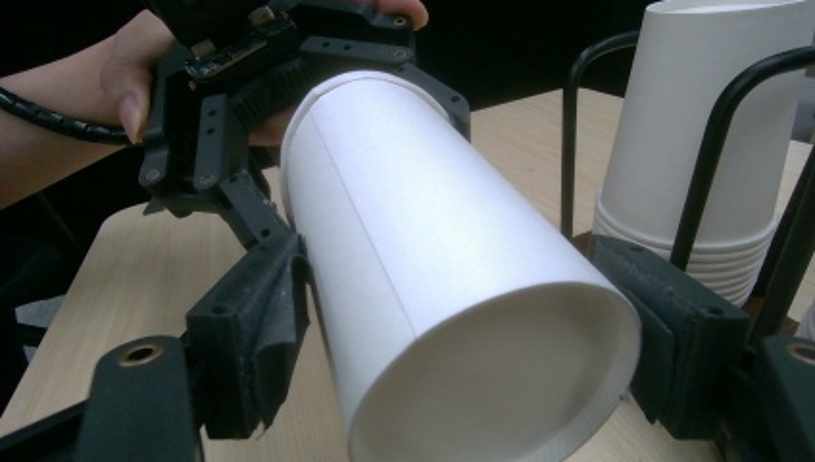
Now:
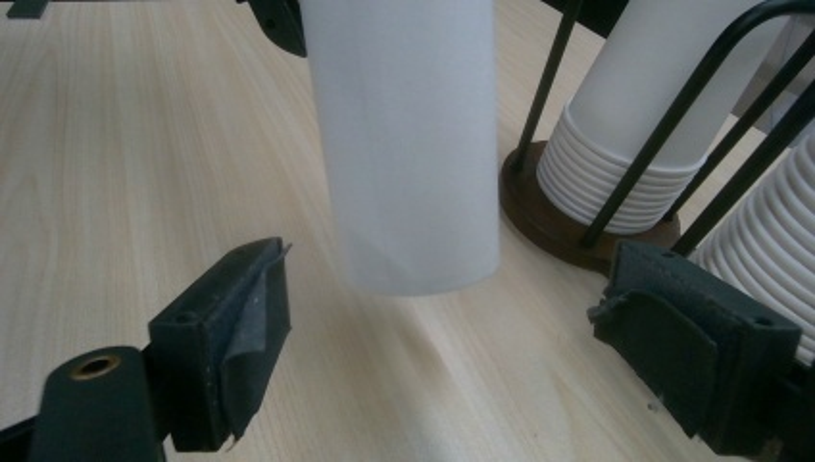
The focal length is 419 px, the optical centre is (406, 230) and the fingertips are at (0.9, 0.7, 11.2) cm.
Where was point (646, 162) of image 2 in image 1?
[690, 241]
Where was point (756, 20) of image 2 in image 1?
[749, 82]
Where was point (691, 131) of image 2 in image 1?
[734, 200]
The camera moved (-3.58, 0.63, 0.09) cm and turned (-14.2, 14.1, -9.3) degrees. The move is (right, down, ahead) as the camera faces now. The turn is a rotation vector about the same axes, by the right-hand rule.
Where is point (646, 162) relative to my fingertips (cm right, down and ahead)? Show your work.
Match in image 1: (690, 241)
Lens distortion: small
With the camera's turn undone = (690, 241) rotated by (14.2, -14.1, 9.3) degrees = (564, 174)
Shift in x = 564 - 646 = -82 px
Pixels from centre = 564 - 406 = 158 px
Depth = (focal length * move right - pixels from centre * move ahead) / shift = (419 * (-3.58) - 158 * 0.09) / (-82) = (-1500.02 - 14.22) / (-82) = -1514.24 / (-82) = 18.5 cm
Right of the camera = (x - centre x) * depth / focal length = (646 - 406) * 18.5 / 419 = 10.6 cm
Down from the camera = (y - centre y) * depth / focal length = (162 - 230) * 18.5 / 419 = -3.0 cm
Offset = (right, down, depth) - fingertips = (10.6, -3.0, 18.5) - (0.9, 0.7, 11.2) = (9.7, -3.7, 7.3) cm
Would closing now pinch that exact spot? no
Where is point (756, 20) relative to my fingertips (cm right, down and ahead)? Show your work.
Match in image 1: (749, 82)
Lens distortion: small
With the camera's turn undone = (749, 82) rotated by (14.2, -14.1, 9.3) degrees = (652, 37)
Shift in x = 652 - 756 = -104 px
Pixels from centre = 652 - 406 = 246 px
Depth = (focal length * move right - pixels from centre * move ahead) / shift = (419 * (-3.58) - 246 * 0.09) / (-104) = (-1500.02 - 22.14) / (-104) = -1522.16 / (-104) = 14.6 cm
Right of the camera = (x - centre x) * depth / focal length = (756 - 406) * 14.6 / 419 = 12.2 cm
Down from the camera = (y - centre y) * depth / focal length = (20 - 230) * 14.6 / 419 = -7.3 cm
Offset = (right, down, depth) - fingertips = (12.2, -7.3, 14.6) - (0.9, 0.7, 11.2) = (11.3, -8.0, 3.4) cm
Would closing now pinch that exact spot? no
